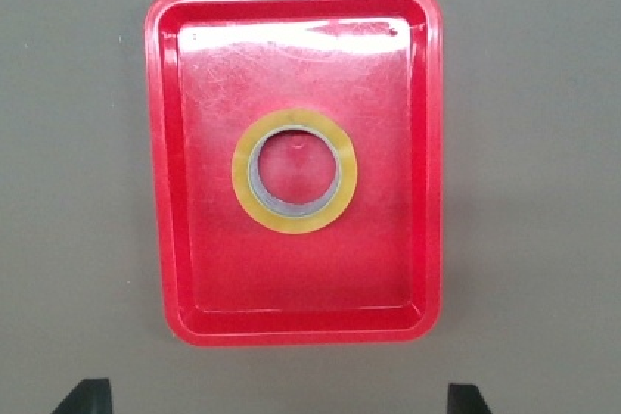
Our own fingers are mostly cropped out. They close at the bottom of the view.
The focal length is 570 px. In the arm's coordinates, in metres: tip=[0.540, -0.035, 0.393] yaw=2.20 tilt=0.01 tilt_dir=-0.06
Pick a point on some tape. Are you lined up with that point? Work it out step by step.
Tape: at (286, 217)
Where the gripper would land: (310, 201)
Gap right in the picture ≈ -0.020 m
Gap up in the picture ≈ -0.009 m
Picture right, in the arm's axes = (cos(yaw), sin(yaw)) = (cos(2.20), sin(2.20)) = (-0.589, 0.808)
Picture up, in the arm's axes = (-sin(yaw), cos(yaw)) = (-0.808, -0.589)
Move = gap right * picture right + gap up * picture up = -0.020 * (-0.589, 0.808) + (-0.009) * (-0.808, -0.589) = (0.019, -0.011) m
Target = tip + move = (0.540, -0.035) + (0.019, -0.011) = (0.559, -0.046) m
Length of the move = sqrt(0.019^2 + (-0.011)^2) = 0.022 m
Lined up (within 0.02 m)? 0.022 >= 0.02, so no
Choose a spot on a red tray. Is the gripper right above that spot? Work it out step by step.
Red tray: at (297, 95)
Where the gripper would land: (310, 201)
Gap right in the picture ≈ -0.011 m
Gap up in the picture ≈ 0.101 m
Picture right, in the arm's axes = (cos(yaw), sin(yaw)) = (cos(2.20), sin(2.20)) = (-0.589, 0.808)
Picture up, in the arm's axes = (-sin(yaw), cos(yaw)) = (-0.808, -0.589)
Move = gap right * picture right + gap up * picture up = -0.011 * (-0.589, 0.808) + 0.101 * (-0.808, -0.589) = (-0.075, -0.068) m
Target = tip + move = (0.540, -0.035) + (-0.075, -0.068) = (0.465, -0.103) m
Length of the move = sqrt((-0.075)^2 + (-0.068)^2) = 0.101 m
Lined up (within 0.02 m)? 0.101 >= 0.02, so no
